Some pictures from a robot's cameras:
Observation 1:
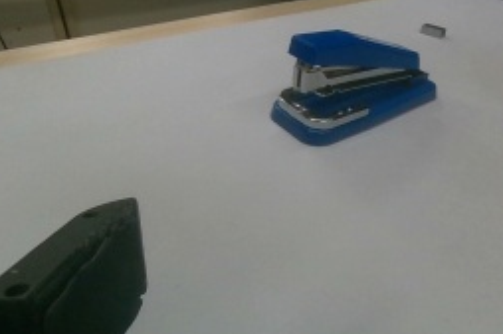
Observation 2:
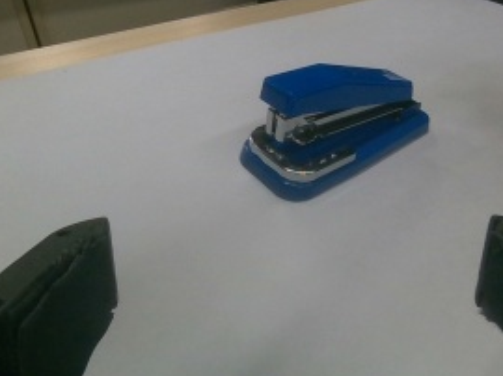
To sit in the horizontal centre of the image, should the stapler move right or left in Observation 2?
left
